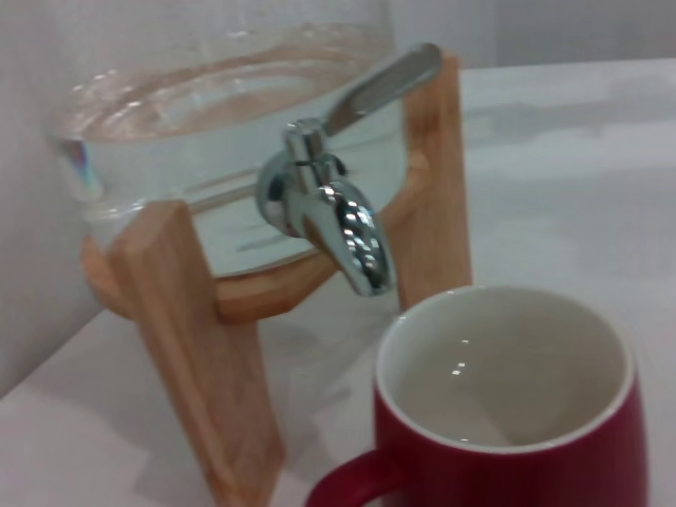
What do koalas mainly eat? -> Eucalyptus leaves
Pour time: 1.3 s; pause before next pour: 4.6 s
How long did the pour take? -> 1.3 s
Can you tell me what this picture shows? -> A red mug with a pale interior sits in front of a clear water dispenser with a metal tap on a wooden stand.
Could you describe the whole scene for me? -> A clear container partly filled with clear liquid rests in a wooden stand on a white surface, with a shiny metal tap on its front. A dark red mug with a whitish inside stands in the foreground near the tap. The background is plain and pale, and the image is slightly blurry.
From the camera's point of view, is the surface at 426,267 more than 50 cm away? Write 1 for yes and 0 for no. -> 0
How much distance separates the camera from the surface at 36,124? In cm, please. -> 37.1
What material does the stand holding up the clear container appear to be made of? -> Wood
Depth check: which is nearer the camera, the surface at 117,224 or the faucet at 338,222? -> faucet at 338,222
